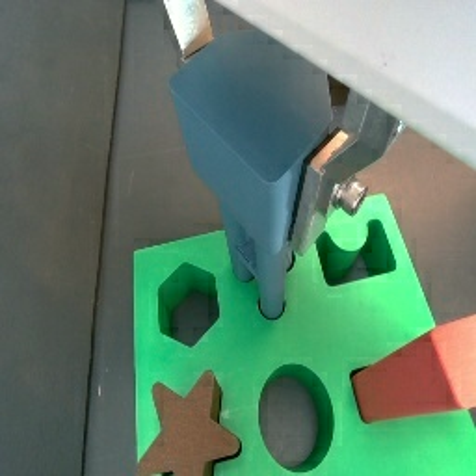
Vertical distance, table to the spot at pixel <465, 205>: 0 inches.
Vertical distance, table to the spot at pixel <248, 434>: 2 inches.
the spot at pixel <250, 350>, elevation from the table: 2 inches.
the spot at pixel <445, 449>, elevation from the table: 2 inches.
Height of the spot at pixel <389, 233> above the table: 2 inches.
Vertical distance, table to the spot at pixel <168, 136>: 0 inches.
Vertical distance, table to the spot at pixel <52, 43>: 3 inches.
